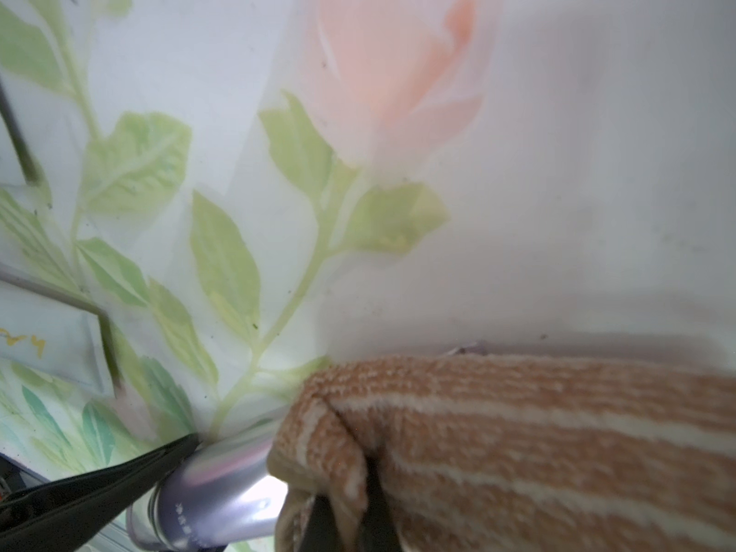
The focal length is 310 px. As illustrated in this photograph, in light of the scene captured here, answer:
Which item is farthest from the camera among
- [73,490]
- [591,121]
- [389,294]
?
[73,490]

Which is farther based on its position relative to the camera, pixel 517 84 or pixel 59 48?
pixel 59 48

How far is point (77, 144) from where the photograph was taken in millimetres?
103

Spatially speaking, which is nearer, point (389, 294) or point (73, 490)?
point (389, 294)

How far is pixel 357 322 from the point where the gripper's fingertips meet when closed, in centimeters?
3.9

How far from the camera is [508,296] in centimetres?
8.0

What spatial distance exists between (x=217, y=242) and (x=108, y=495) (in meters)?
0.101

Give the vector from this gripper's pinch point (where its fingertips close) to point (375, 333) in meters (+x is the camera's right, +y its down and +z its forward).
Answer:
(0.007, -0.036, 0.002)

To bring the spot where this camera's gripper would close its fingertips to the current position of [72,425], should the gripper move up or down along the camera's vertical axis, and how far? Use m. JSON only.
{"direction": "down", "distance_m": 0.037}

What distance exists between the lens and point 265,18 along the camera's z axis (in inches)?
2.87

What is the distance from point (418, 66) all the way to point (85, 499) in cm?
17.0

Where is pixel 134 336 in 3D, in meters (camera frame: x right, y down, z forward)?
(-0.106, 0.025, 0.133)

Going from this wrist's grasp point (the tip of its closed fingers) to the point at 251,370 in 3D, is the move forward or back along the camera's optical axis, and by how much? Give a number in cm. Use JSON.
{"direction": "forward", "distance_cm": 2.4}

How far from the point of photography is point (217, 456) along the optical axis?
119 mm

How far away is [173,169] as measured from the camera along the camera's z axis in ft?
0.313

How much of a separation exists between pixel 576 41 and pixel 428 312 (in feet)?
0.200

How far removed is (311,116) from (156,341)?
0.114m

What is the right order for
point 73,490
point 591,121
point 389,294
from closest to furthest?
point 591,121 → point 389,294 → point 73,490

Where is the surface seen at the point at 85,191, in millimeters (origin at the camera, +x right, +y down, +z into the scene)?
(-106, -29, 110)

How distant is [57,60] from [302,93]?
0.283 ft

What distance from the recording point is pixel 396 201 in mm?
80

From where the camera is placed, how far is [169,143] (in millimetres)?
93

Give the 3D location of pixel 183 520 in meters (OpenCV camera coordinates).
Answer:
(-0.074, 0.092, 0.118)

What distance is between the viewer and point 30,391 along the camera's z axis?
18.6 centimetres

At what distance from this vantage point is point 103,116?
3.77 inches

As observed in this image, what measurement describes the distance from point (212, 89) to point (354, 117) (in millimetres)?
41
